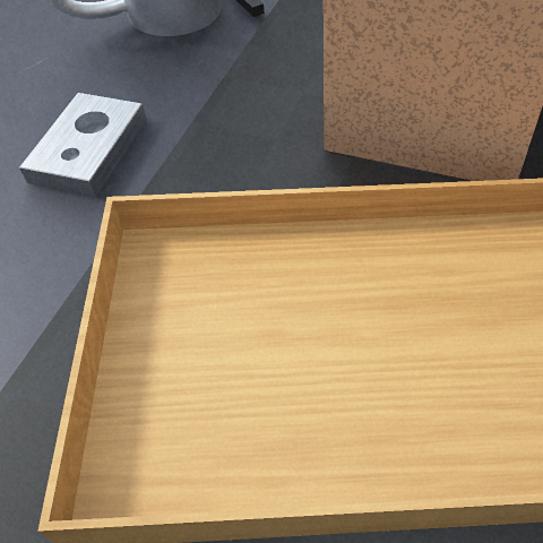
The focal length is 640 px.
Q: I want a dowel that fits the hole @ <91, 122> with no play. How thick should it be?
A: 1.9cm
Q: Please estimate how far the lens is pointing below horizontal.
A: 52 degrees
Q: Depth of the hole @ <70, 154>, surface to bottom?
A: 0.4cm
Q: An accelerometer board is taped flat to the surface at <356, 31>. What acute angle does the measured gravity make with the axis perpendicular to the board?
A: 90 degrees
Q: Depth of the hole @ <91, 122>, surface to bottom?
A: 0.8cm
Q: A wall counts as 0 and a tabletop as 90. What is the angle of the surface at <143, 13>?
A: 4 degrees
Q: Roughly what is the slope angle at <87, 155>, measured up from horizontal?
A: 0 degrees
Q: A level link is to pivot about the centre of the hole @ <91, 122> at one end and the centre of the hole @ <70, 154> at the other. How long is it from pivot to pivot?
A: 2.6cm
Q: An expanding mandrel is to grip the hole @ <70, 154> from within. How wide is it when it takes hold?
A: 1.0cm
